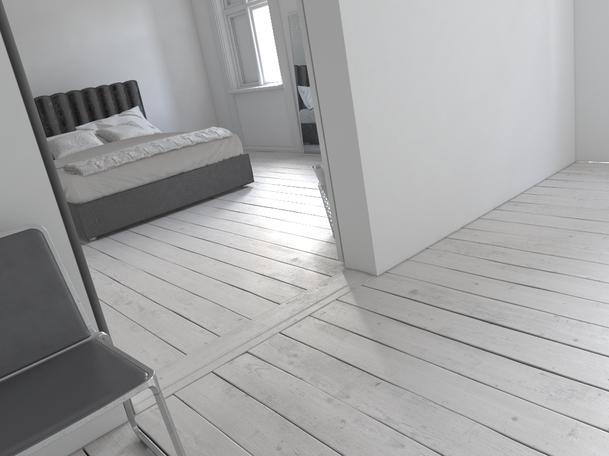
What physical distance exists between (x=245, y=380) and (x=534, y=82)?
8.96 ft

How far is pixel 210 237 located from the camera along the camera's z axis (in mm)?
3747

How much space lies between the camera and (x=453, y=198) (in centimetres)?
301

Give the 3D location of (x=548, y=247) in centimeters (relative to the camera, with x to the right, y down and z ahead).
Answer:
(122, 11, 264)

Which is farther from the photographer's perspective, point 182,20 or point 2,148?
point 182,20

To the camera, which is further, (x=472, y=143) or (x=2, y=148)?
(x=472, y=143)

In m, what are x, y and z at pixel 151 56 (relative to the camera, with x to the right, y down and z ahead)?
(-1.99, -2.21, 6.86)

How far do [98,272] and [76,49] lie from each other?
3939mm

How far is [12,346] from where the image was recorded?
1.42 metres

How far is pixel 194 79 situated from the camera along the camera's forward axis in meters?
7.29

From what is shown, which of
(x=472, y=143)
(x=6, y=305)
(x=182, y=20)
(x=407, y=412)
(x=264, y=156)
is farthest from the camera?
(x=182, y=20)

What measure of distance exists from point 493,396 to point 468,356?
0.78 ft

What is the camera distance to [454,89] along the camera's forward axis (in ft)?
9.46

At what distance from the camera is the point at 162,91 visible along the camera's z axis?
23.0 ft

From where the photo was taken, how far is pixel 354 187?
2572mm

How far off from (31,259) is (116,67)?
18.9ft

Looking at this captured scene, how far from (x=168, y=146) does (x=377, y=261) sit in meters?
2.56

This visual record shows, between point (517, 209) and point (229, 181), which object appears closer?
point (517, 209)

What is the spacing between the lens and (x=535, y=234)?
282cm

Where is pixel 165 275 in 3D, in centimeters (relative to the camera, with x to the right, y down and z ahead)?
(-84, 30, 318)

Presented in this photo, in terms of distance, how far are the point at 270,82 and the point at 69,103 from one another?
234cm

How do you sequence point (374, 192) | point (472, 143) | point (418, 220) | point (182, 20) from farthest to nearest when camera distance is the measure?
point (182, 20) > point (472, 143) > point (418, 220) > point (374, 192)

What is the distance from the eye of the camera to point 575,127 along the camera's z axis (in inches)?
154
